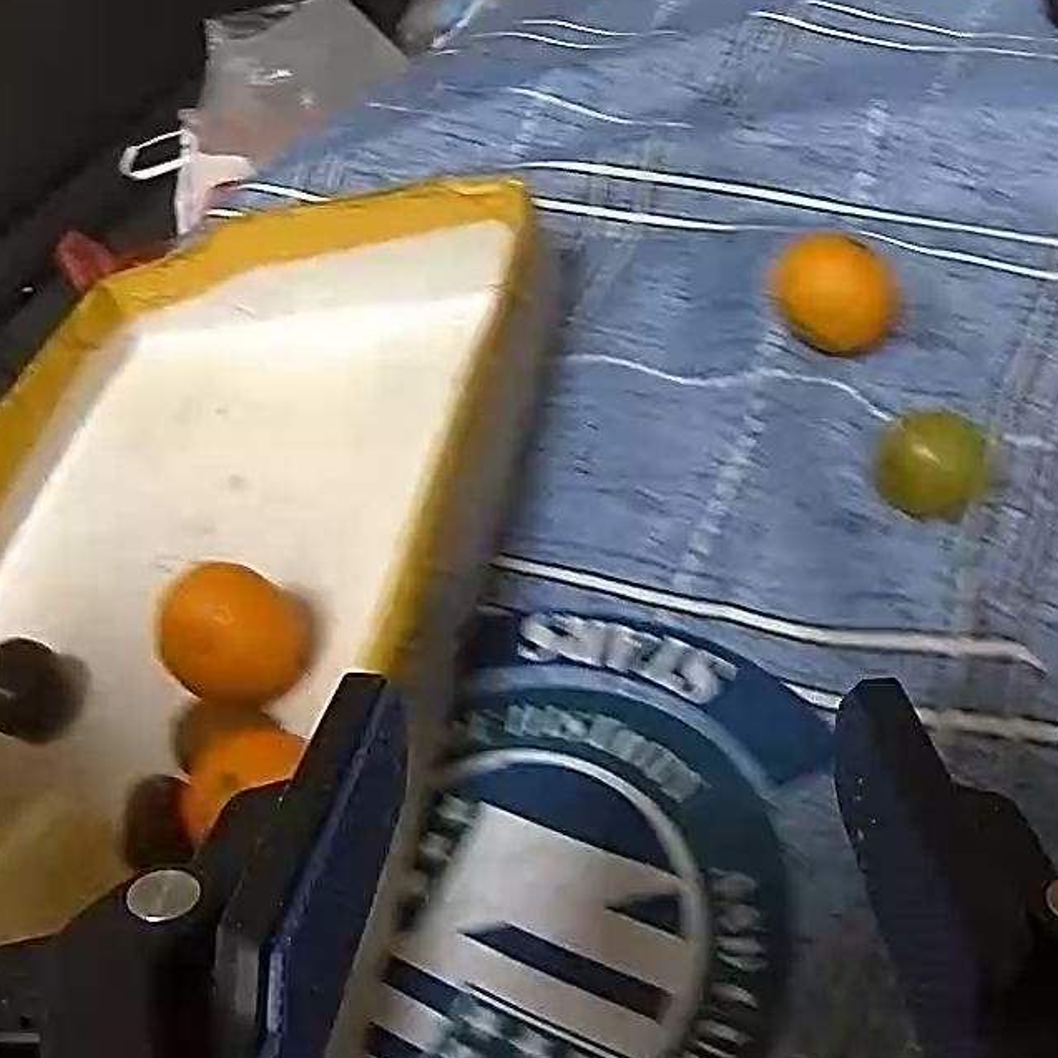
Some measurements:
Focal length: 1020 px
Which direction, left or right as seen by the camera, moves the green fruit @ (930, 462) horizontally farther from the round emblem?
Right.
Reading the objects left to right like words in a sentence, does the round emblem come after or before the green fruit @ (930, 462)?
Before.
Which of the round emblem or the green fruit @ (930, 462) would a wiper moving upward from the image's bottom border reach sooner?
The round emblem.
